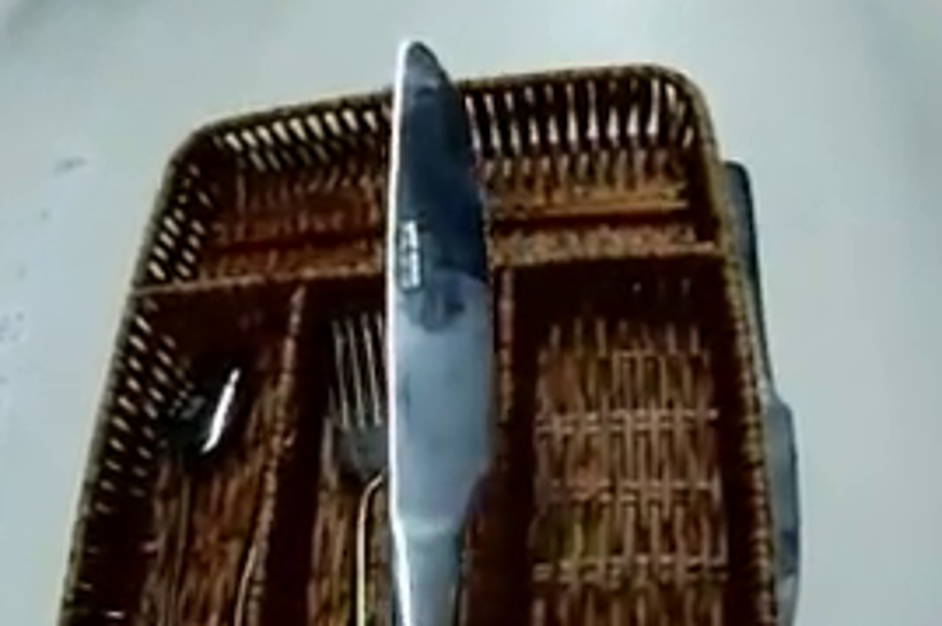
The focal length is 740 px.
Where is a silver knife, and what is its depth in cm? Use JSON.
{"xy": [439, 232], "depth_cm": 13.0}
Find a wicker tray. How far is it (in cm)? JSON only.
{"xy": [618, 554], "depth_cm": 25.7}
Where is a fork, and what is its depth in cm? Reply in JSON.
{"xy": [362, 337], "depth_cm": 31.6}
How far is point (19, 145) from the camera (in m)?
0.50
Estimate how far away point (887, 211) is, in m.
0.28
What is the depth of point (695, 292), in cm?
27.2
